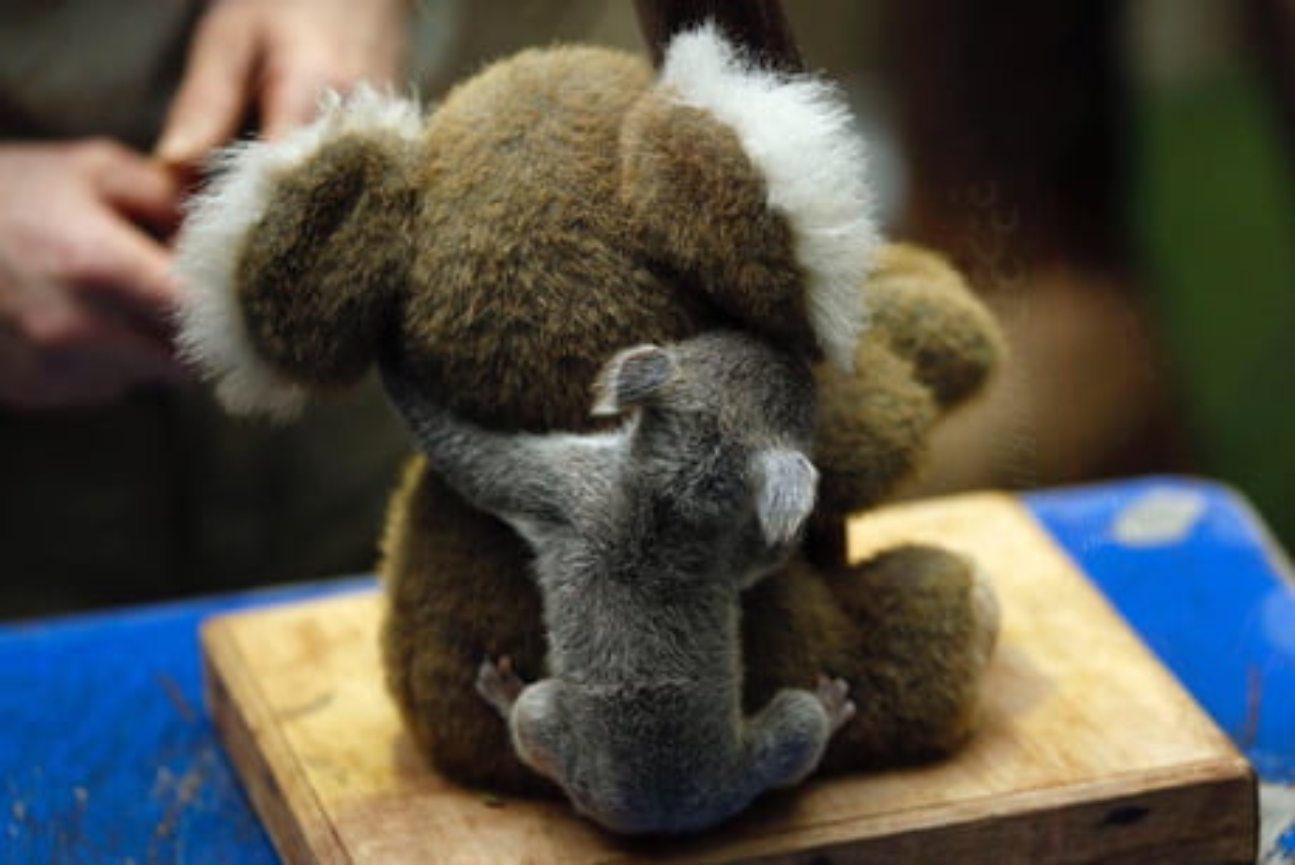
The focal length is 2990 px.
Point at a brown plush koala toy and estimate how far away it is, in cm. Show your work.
Location: (572, 288)
Endpoints: (240, 147), (995, 610)
Span in pixels = sqrt((995 - 240)^2 + (610 - 147)^2) = 886 px
Actual span ≈ 31.0 cm
Depth = focal length * actual span / span in pixels = 2990 * 31.0 / 886 = 104.6 cm
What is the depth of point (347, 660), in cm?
127.8
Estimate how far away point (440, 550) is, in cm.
111.0
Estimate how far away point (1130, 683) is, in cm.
120.4
